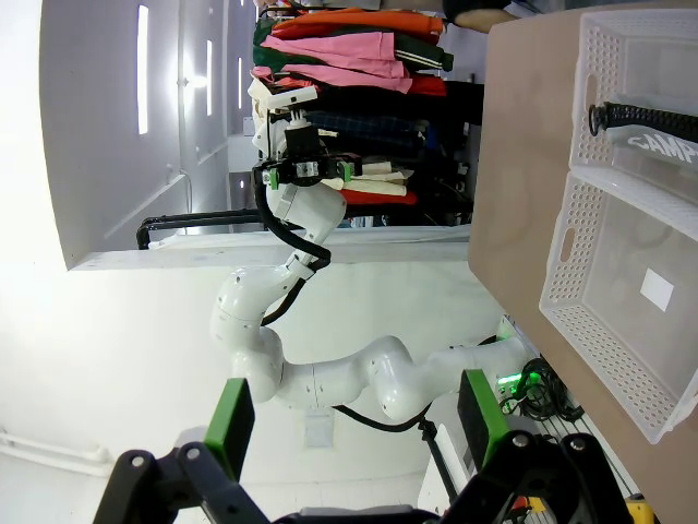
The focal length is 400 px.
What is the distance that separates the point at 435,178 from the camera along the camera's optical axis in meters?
2.666

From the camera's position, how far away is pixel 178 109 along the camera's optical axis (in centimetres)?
333.8

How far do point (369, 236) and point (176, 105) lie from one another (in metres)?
2.476

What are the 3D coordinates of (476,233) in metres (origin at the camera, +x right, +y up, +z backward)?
(0.301, 0.086, -0.916)

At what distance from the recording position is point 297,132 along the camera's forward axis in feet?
1.837

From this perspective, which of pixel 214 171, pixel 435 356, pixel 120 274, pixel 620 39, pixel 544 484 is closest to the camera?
pixel 544 484

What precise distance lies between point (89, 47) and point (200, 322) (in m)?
1.699

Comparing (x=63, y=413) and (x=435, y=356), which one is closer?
(x=435, y=356)

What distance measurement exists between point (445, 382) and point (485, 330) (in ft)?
4.259

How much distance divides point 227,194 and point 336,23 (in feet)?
13.015

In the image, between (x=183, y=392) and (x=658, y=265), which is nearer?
(x=658, y=265)

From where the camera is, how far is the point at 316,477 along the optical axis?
2.440 m

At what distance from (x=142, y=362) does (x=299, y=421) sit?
0.957 m

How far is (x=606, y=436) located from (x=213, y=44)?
211.50 inches

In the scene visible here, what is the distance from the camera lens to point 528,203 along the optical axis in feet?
2.238

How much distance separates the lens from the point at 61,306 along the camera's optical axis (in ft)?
5.606

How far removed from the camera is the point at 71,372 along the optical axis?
6.110 feet

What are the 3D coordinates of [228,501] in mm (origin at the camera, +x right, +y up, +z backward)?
(-28, -53, -78)

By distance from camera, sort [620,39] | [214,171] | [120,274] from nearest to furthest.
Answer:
[620,39], [120,274], [214,171]

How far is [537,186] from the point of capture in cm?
64.9

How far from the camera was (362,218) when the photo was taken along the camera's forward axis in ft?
7.656

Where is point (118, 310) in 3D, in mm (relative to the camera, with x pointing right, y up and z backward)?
(-1167, -209, -1761)

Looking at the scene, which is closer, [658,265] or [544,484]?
[544,484]
